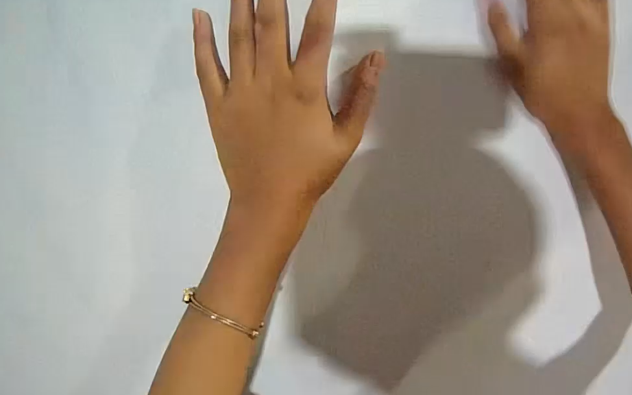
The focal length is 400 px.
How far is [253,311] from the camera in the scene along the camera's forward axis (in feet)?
0.78

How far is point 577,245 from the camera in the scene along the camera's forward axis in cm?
30.8

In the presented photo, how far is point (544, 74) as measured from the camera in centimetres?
21.3

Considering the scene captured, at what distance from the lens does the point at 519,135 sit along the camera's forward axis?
26.0 cm

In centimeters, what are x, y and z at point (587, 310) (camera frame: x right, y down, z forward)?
(29.6, 12.6, 35.1)

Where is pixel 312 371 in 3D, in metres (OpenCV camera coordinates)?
(-0.008, 0.174, 0.376)

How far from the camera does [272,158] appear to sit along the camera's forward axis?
0.23m

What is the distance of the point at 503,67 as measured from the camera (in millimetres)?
242

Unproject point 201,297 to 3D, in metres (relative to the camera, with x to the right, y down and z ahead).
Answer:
(-0.075, 0.063, 0.245)

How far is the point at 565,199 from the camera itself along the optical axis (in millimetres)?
283

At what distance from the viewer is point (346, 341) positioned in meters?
0.35

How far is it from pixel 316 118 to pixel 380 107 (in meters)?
0.05

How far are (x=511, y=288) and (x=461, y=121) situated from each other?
174 millimetres

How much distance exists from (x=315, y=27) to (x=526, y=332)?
356 millimetres

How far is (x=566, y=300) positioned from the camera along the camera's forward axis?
0.34 meters

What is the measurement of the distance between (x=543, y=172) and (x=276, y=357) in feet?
0.96
